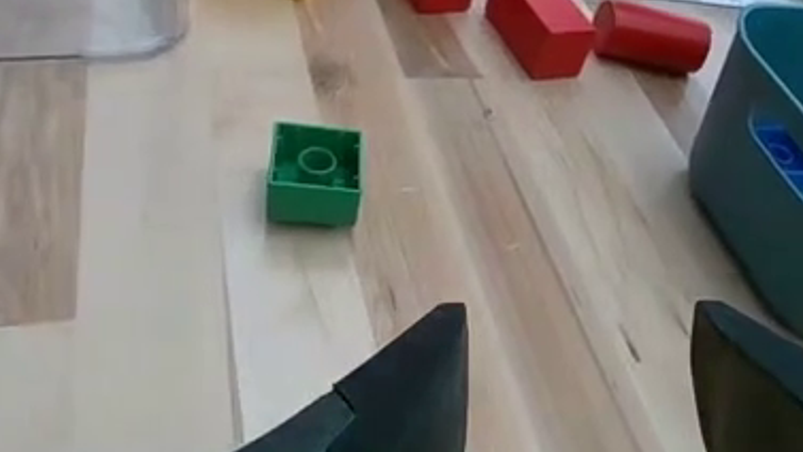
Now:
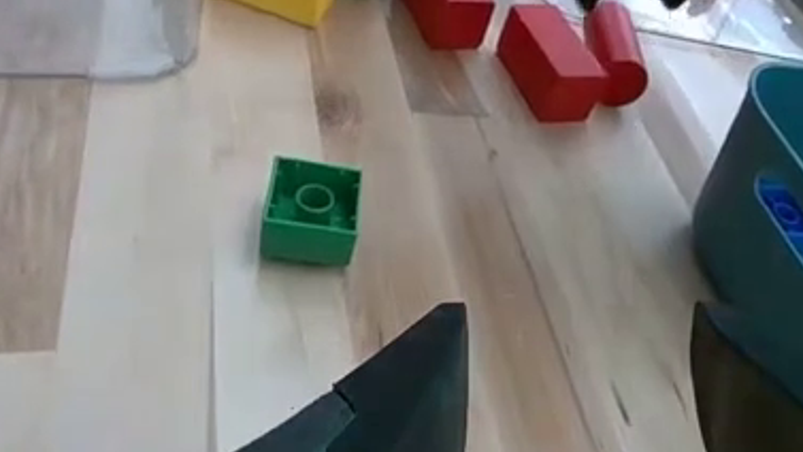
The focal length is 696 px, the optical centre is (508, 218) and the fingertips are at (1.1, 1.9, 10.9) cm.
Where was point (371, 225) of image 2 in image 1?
[373, 183]
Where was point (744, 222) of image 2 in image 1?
[740, 163]
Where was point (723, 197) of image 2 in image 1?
[718, 140]
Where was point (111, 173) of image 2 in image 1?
[114, 149]
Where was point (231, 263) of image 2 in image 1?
[239, 228]
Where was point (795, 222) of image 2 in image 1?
[790, 162]
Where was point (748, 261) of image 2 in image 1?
[746, 199]
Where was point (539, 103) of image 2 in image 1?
[531, 61]
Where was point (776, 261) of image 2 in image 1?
[774, 197]
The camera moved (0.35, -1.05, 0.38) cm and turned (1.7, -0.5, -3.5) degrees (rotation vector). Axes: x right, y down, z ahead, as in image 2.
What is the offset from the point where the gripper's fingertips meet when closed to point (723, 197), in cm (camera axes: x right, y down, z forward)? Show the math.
Match in image 1: (718, 140)
Lens distortion: small
Corrected for the turn = (718, 140) rotated by (-1.7, 0.5, 3.5) degrees = (728, 174)
Parallax in y = 174 - 197 = -23 px
Pixels from centre = 174 - 218 = -44 px
Depth = (focal length * move down - pixels from centre * move ahead) / parallax = (696 * (-1.05) - (-44) * 0.38) / (-23) = (-730.8 - (-16.72)) / (-23) = -714.08 / (-23) = 31.0 cm
Right of the camera = (x - centre x) * depth / focal length = (723 - 508) * 31.0 / 696 = 9.6 cm
Down from the camera = (y - centre y) * depth / focal length = (197 - 218) * 31.0 / 696 = -0.9 cm
Offset = (right, down, depth) - fingertips = (9.6, -0.9, 31.0) - (1.1, 1.9, 10.9) = (8.5, -2.8, 20.1) cm
Is that point where the fingertips would close? no
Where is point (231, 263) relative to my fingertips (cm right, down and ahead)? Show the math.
Match in image 1: (239, 228)
Lens distortion: small
Corrected for the turn = (239, 228) rotated by (-1.7, 0.5, 3.5) degrees = (245, 232)
Parallax in y = 232 - 263 = -31 px
Pixels from centre = 232 - 218 = 14 px
Depth = (focal length * move down - pixels from centre * move ahead) / parallax = (696 * (-1.05) - 14 * 0.38) / (-31) = (-730.8 - 5.32) / (-31) = -736.12 / (-31) = 23.7 cm
Right of the camera = (x - centre x) * depth / focal length = (231 - 508) * 23.7 / 696 = -9.4 cm
Down from the camera = (y - centre y) * depth / focal length = (263 - 218) * 23.7 / 696 = 1.5 cm
Offset = (right, down, depth) - fingertips = (-9.4, 1.5, 23.7) - (1.1, 1.9, 10.9) = (-10.5, -0.4, 12.8) cm
Is that point where the fingertips would close? no
